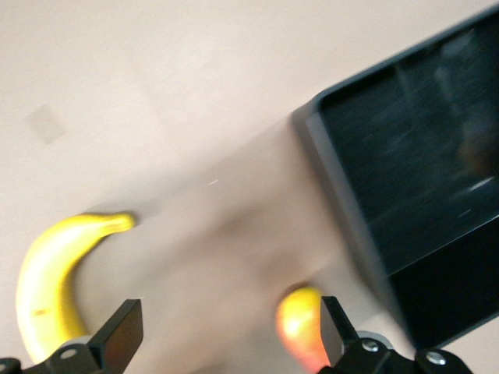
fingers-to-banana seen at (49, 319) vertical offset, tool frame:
6.5 cm down
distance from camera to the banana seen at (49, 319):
27.3 cm
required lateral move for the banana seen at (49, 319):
left
